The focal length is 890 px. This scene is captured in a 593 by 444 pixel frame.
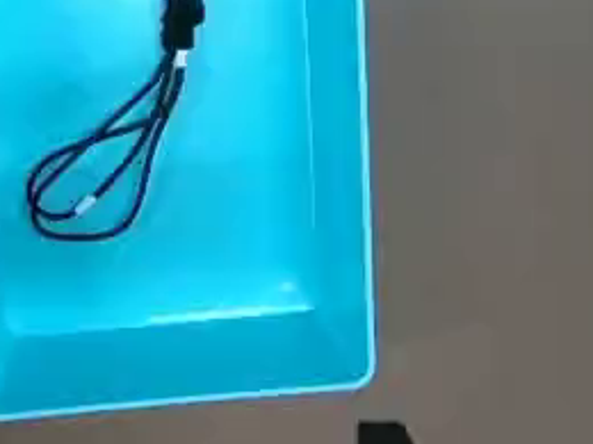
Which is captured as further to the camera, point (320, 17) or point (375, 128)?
point (375, 128)

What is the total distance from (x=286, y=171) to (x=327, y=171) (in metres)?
0.037

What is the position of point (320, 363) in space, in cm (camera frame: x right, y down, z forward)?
(1.3, 8.7, 57.5)

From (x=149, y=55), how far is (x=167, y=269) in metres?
0.148

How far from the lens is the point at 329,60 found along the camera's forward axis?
552mm

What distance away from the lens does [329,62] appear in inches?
21.74

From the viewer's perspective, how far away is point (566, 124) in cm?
64.0

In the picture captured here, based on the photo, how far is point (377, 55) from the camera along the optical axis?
0.601 metres

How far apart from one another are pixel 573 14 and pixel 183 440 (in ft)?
1.316

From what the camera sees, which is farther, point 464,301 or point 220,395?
point 464,301

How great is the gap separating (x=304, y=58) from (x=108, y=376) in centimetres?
24.4

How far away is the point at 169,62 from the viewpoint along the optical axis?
1.873 ft

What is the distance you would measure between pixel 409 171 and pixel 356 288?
114 mm

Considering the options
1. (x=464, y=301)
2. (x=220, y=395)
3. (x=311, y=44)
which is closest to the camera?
(x=220, y=395)

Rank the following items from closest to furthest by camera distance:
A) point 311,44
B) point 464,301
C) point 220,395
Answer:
1. point 220,395
2. point 311,44
3. point 464,301

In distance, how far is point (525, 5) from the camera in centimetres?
61.2

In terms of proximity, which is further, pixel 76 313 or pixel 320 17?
pixel 76 313

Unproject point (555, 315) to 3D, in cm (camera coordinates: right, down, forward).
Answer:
(18.1, 6.4, 67.7)

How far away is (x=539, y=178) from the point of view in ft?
2.122

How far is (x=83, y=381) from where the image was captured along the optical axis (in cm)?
54.9

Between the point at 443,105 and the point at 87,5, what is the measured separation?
25.0 cm

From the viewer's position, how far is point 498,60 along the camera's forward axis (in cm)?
61.9

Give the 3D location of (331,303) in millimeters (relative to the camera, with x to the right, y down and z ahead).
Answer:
(21, 53, 602)
